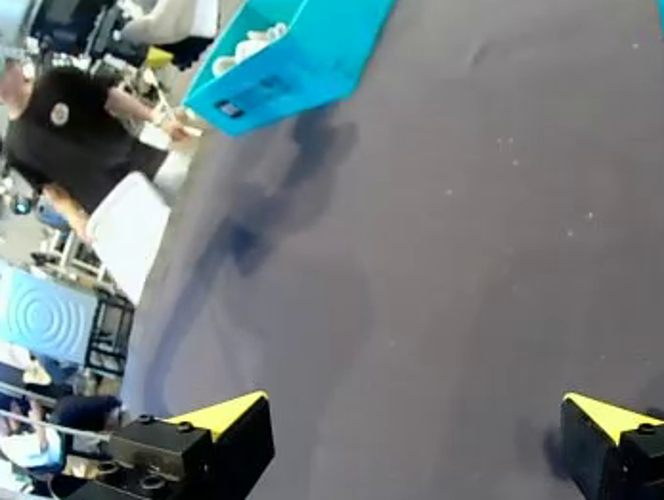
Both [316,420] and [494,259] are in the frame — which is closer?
[494,259]

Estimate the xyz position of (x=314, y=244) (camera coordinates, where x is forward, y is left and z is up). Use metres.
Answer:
(0.482, 0.021, 0.007)

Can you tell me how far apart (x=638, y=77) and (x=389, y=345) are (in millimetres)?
337

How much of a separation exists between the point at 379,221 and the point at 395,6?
1.350ft

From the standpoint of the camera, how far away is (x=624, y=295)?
8.69 inches

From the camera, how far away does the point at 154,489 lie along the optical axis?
0.199 feet

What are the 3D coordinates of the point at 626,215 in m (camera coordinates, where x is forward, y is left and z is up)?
(0.236, -0.212, 0.027)

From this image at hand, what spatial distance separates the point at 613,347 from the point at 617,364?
0.041ft

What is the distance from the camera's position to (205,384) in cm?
56.5

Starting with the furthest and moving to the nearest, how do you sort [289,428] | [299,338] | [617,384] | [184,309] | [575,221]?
[184,309] > [299,338] > [289,428] > [575,221] > [617,384]

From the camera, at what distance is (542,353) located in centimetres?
25.1

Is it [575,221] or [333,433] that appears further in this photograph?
[333,433]

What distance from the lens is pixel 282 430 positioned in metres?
0.42

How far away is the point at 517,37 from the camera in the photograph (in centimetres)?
37.2

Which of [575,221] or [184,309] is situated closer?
[575,221]

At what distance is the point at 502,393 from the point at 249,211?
479 millimetres

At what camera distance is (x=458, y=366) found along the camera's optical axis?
0.976 feet

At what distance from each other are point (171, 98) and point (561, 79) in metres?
5.41

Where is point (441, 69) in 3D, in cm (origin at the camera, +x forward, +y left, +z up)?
(43.9, -12.3, 21.9)

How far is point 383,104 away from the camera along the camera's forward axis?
489mm

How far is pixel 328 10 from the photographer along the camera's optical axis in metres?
0.50

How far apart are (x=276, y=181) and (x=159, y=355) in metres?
0.42

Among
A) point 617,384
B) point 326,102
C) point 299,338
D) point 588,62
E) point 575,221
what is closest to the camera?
point 617,384
